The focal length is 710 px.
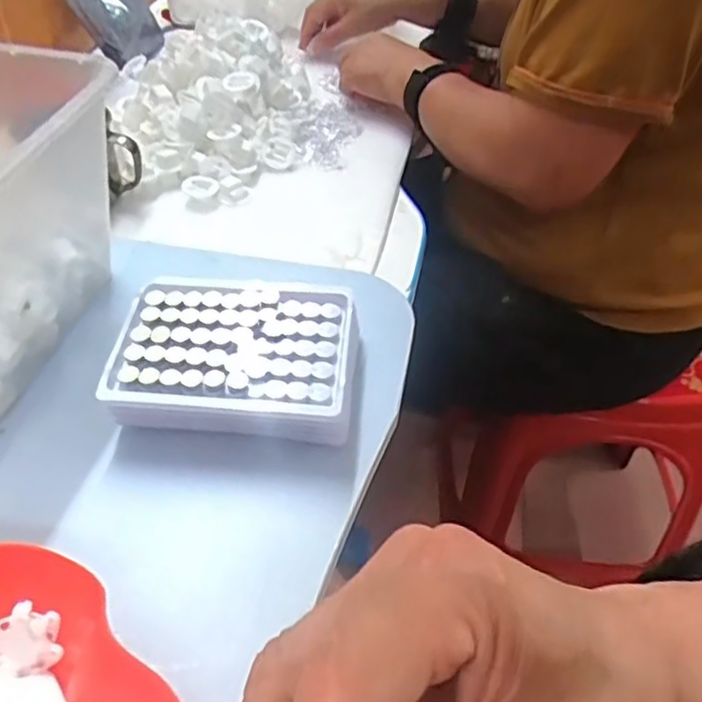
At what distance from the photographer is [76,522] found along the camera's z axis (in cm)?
35.8

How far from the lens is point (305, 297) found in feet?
1.38

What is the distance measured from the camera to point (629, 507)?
4.190 feet

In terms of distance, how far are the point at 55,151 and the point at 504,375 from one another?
0.50 metres

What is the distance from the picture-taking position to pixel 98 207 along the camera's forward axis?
445 millimetres

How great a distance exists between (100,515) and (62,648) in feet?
0.30

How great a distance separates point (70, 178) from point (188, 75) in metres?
0.30

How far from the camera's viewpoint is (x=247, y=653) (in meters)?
0.32

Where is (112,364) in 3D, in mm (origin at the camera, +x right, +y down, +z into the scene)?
(-129, 7, 379)

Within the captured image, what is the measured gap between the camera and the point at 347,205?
65.0cm

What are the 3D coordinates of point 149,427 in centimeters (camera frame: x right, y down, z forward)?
(-11.0, 4.2, 38.5)

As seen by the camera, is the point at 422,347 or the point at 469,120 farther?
the point at 422,347

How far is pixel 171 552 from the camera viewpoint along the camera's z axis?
13.68 inches

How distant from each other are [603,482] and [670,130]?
0.83 m

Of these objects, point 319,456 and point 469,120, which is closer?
point 319,456

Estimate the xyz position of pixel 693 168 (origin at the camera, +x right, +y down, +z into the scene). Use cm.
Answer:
(29.1, -15.5, 60.2)

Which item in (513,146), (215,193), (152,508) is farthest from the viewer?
(215,193)

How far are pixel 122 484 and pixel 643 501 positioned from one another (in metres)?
1.12

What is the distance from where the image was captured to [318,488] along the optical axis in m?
0.37

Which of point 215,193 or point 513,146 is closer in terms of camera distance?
point 513,146

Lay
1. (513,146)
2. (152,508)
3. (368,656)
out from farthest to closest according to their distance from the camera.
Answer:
(513,146)
(152,508)
(368,656)

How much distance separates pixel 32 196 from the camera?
441mm
